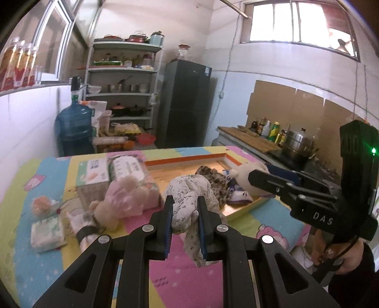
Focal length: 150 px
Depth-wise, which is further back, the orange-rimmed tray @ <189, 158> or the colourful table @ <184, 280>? orange-rimmed tray
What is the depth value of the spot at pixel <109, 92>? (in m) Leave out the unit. 1.583
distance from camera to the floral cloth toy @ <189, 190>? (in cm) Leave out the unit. 12.5
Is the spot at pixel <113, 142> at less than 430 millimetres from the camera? No
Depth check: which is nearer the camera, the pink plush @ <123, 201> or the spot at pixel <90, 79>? pink plush @ <123, 201>
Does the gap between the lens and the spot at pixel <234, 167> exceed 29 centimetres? Yes
